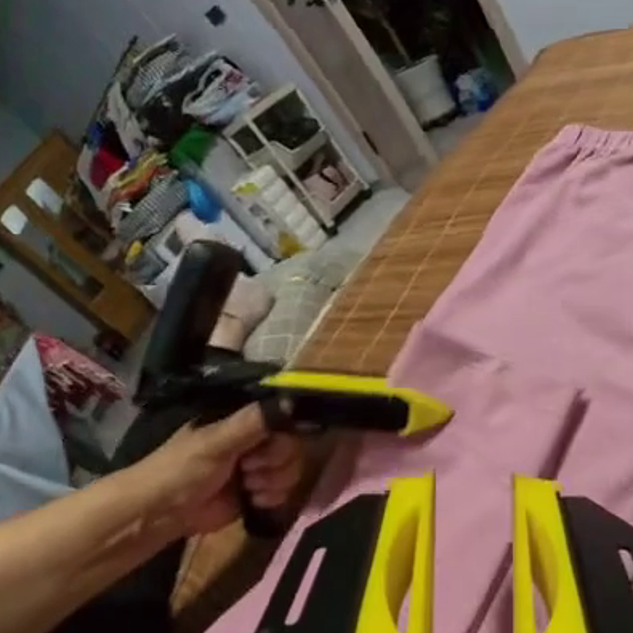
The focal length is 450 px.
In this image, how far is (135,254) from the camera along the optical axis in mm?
2712

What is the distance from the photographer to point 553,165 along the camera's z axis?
1.576 ft

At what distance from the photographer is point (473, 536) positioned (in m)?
0.243

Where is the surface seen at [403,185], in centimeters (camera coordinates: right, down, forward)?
(45.6, -78.2, 268.5)

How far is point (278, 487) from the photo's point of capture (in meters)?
0.321

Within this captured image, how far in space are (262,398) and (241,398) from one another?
0.017 meters

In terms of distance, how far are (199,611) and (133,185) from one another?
8.397ft

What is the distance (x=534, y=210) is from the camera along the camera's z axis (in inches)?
17.73

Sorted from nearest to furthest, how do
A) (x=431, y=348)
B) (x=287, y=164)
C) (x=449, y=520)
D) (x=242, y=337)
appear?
(x=449, y=520) < (x=431, y=348) < (x=242, y=337) < (x=287, y=164)

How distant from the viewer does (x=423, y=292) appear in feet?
1.715

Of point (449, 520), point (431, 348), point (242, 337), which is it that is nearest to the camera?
point (449, 520)

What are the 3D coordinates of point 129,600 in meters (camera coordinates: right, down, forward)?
(-0.236, 0.283, 0.434)

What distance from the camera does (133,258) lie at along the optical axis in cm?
274.0

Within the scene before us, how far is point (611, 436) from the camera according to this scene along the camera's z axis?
0.231m

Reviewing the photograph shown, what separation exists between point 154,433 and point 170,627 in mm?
291

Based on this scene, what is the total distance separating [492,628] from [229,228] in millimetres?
2773

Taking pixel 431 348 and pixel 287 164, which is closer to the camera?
pixel 431 348

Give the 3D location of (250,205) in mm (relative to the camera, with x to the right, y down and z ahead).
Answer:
(-392, -640, 2724)

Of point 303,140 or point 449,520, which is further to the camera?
point 303,140

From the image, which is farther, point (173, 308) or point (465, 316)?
point (465, 316)

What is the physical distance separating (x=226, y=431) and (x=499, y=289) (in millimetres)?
281

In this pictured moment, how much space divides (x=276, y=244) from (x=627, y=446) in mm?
2703

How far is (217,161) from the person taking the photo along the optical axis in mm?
2691
